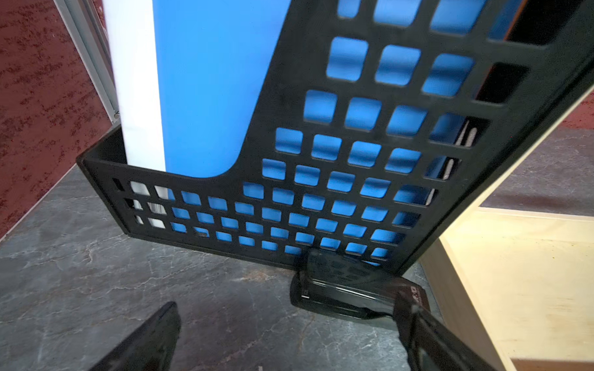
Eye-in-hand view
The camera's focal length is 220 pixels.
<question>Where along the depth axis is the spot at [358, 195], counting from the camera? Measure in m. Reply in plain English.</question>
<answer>Maybe 0.137 meters.</answer>
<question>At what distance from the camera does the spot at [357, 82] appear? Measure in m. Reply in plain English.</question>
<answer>The spot at [357, 82] sits about 0.097 meters away.</answer>
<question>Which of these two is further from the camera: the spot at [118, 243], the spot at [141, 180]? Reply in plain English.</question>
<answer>The spot at [118, 243] is the farther one.</answer>
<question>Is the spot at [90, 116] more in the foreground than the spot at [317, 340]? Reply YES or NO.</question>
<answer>NO</answer>
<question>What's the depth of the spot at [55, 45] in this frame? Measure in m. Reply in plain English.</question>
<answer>The spot at [55, 45] sits about 0.290 meters away.</answer>
